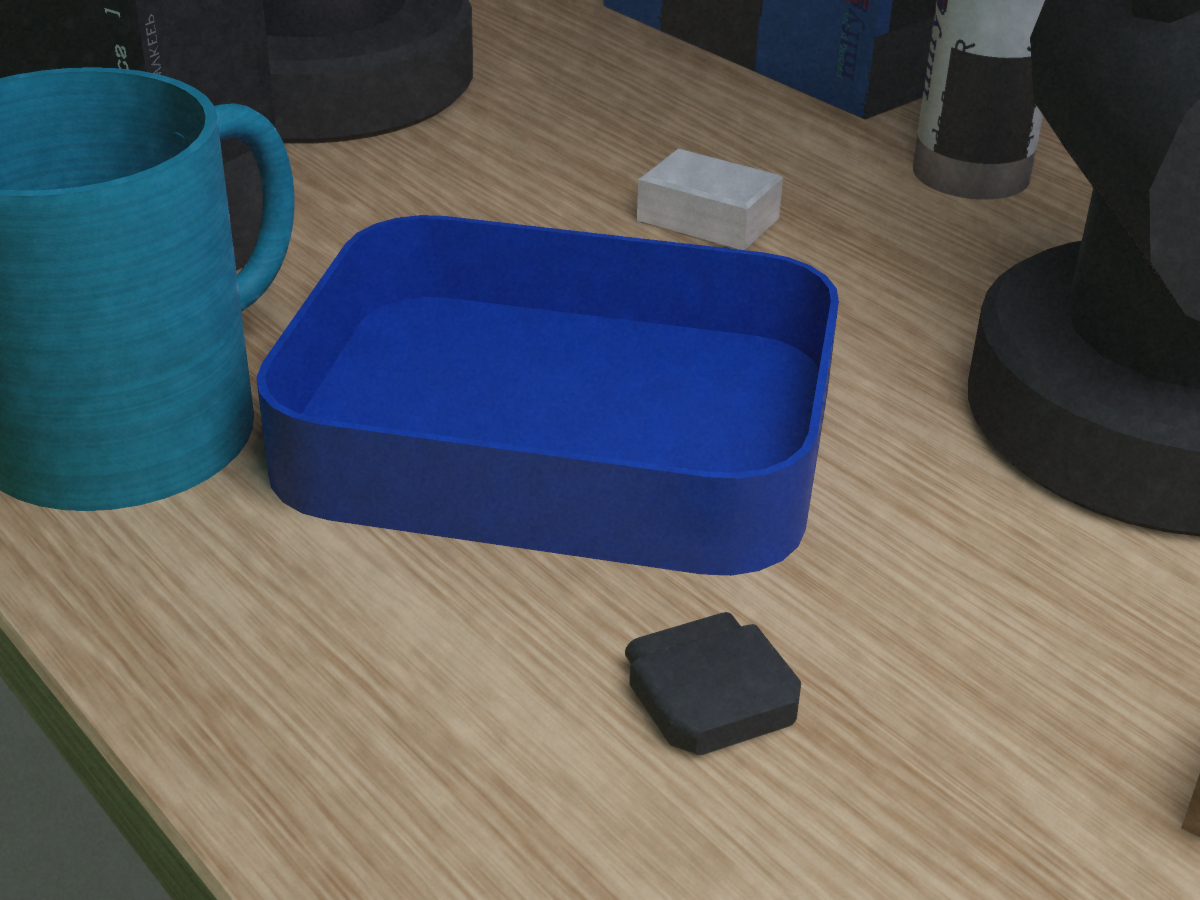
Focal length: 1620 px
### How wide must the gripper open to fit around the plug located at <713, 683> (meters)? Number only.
0.037

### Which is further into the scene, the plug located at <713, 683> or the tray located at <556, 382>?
tray

